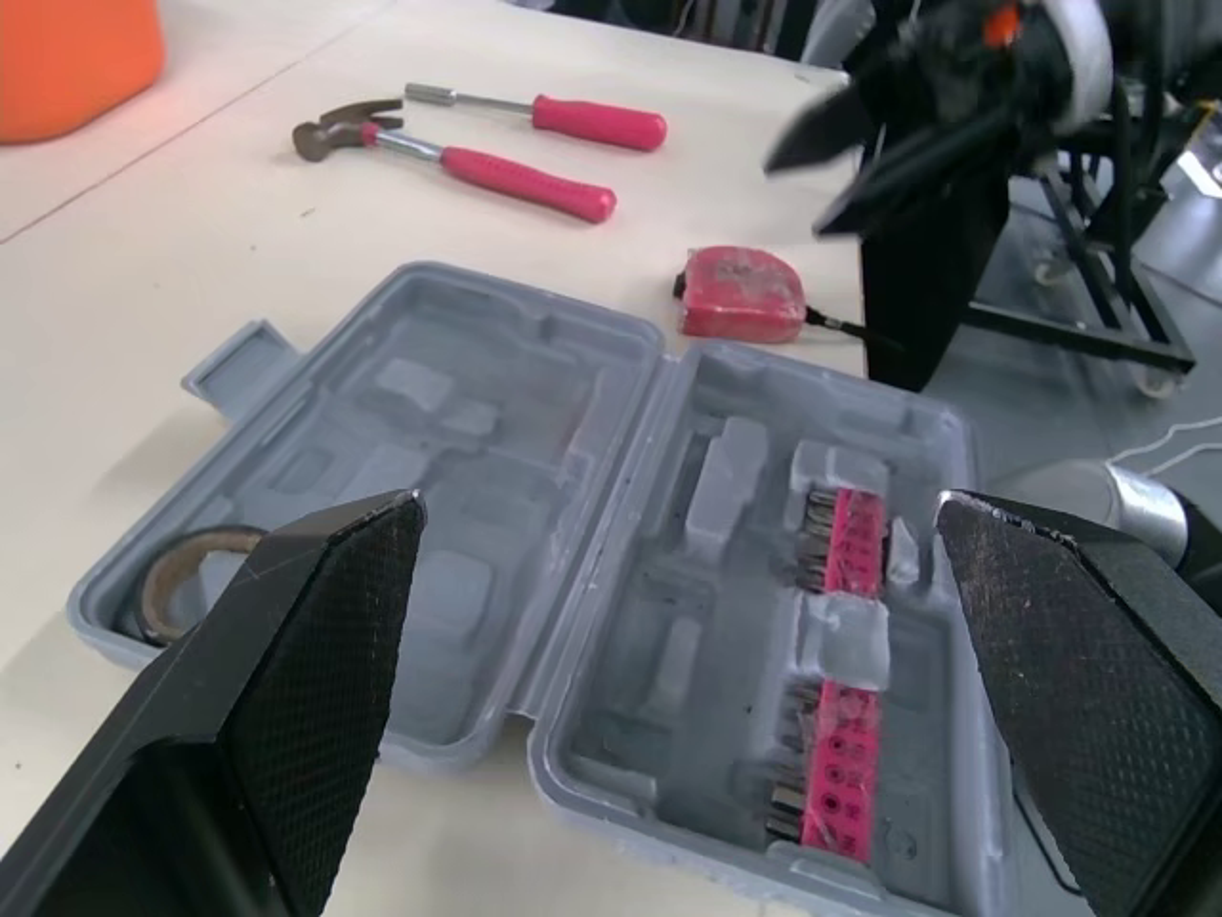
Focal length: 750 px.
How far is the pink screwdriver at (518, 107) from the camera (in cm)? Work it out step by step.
Real size ≈ 17.0 cm
Endpoints: (407, 86), (664, 135)
Size in pixels = sqrt((664 - 407)^2 + (135 - 86)^2) = 262 px
Depth = focal length * real size / size in pixels = 750 * 17.0 / 262 = 48.7 cm
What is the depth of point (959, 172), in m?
0.300
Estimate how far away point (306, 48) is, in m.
0.517
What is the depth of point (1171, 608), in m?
0.066
